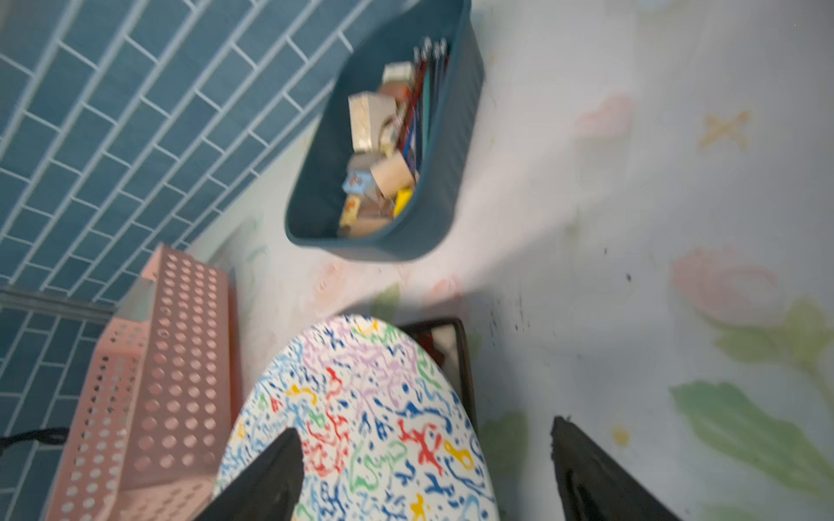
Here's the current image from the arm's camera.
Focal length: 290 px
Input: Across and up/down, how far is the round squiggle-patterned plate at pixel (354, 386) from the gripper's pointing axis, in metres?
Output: Move 0.050 m left and 0.079 m down.
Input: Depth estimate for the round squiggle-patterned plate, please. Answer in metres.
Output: That's 0.214 m.
